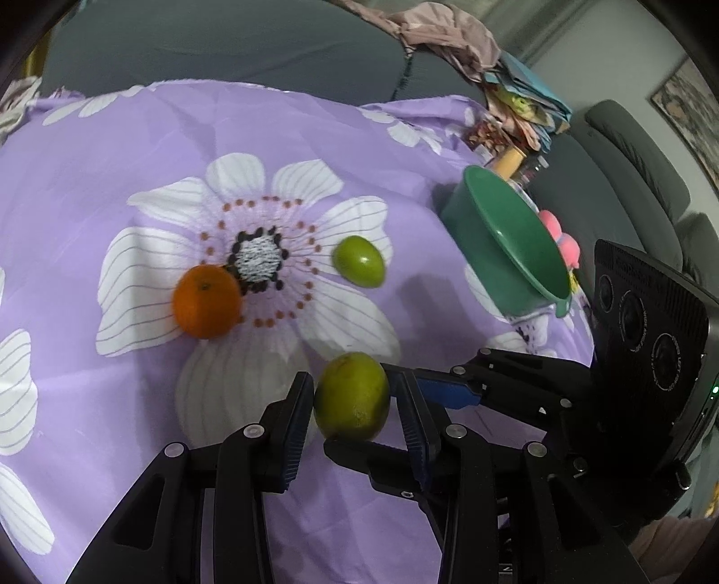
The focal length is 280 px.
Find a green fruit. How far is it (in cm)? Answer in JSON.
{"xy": [358, 260], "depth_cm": 20.4}
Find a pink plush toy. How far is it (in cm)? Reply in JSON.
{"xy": [567, 246], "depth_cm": 53.9}
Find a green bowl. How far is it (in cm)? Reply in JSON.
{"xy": [522, 248], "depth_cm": 36.7}
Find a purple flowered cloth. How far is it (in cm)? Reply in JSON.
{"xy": [133, 187], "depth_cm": 15.6}
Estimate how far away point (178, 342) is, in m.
0.128
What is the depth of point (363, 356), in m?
0.125
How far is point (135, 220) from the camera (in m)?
0.126
